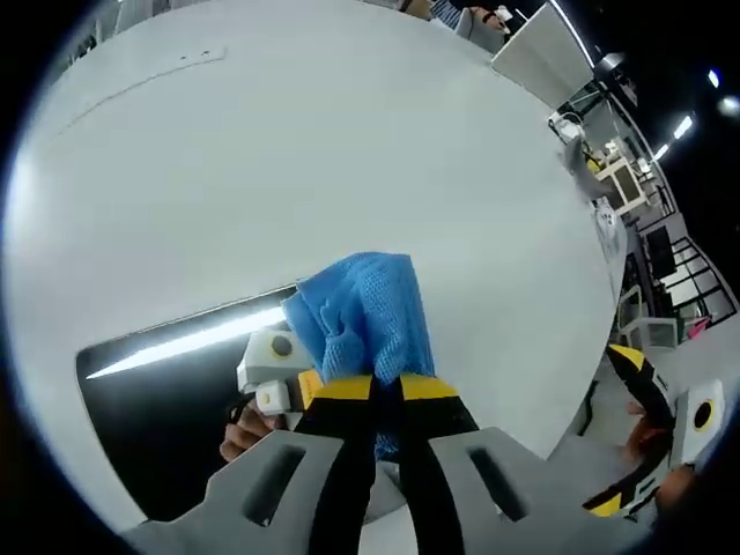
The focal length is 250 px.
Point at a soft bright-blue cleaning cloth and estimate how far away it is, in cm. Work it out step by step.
Pixel: (370, 312)
Opposite edges: (297, 334), (423, 308)
Apparent size = √((423 - 297)² + (334 - 308)²) = 129 px
Actual size ≈ 6.5 cm
Depth = focal length · actual size / apparent size = 250 · 6.5 / 129 = 12.6 cm
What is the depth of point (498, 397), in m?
0.17
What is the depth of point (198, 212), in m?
0.12
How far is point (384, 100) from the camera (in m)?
0.23
